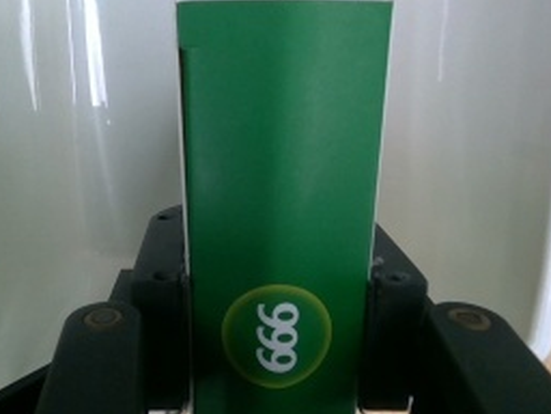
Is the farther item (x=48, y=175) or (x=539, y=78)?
(x=48, y=175)

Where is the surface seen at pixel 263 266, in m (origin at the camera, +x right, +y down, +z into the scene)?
(-0.002, 0.009, 0.074)

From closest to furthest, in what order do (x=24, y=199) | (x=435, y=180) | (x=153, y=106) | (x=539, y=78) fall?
(x=539, y=78)
(x=24, y=199)
(x=153, y=106)
(x=435, y=180)

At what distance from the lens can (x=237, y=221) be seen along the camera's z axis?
0.237 ft

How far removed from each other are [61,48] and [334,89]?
0.200m

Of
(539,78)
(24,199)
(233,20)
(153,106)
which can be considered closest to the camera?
(233,20)

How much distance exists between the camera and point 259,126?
2.71 inches

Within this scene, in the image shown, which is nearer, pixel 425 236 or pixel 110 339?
pixel 110 339

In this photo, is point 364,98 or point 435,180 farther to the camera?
point 435,180

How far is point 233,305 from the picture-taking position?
0.075m

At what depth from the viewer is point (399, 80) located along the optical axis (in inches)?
9.83

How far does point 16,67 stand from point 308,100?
19.8 centimetres

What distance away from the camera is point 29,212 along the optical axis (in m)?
0.209

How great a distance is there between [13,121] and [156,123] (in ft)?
0.221

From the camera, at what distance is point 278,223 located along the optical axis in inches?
2.86

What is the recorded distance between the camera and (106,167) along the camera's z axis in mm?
235

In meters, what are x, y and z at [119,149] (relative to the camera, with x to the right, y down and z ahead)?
(-0.081, -0.030, 0.235)

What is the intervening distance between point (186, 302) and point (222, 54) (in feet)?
0.132

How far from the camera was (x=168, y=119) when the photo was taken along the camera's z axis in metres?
0.237

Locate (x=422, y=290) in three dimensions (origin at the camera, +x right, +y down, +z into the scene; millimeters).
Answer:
(24, 14, 81)

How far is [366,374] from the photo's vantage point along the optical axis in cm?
8.2

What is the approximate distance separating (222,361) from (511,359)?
42 mm

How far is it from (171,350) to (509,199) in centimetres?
11.9
